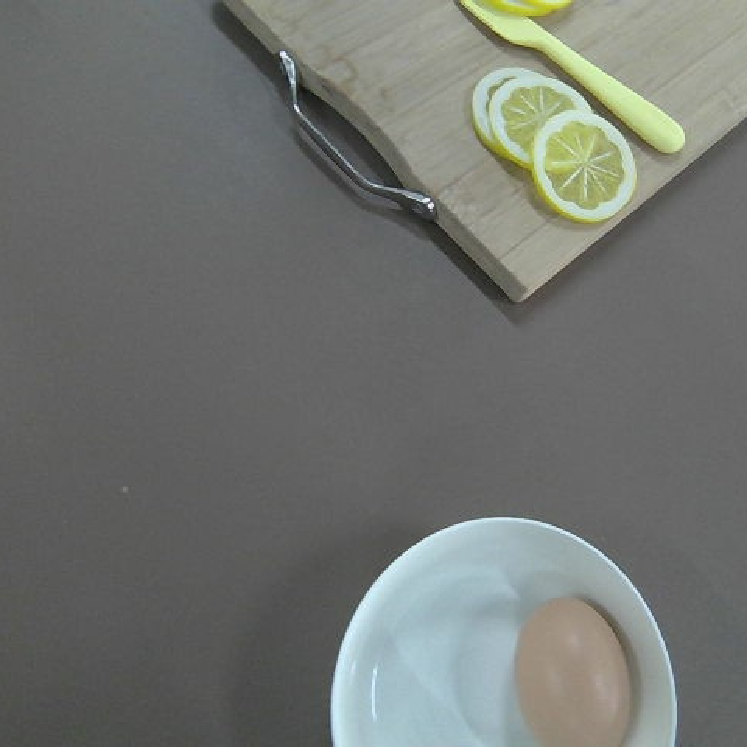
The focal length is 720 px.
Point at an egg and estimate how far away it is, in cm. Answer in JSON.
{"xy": [571, 668], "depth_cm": 26.1}
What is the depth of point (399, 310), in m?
0.341
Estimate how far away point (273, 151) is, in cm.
35.8
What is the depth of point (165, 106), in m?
0.356
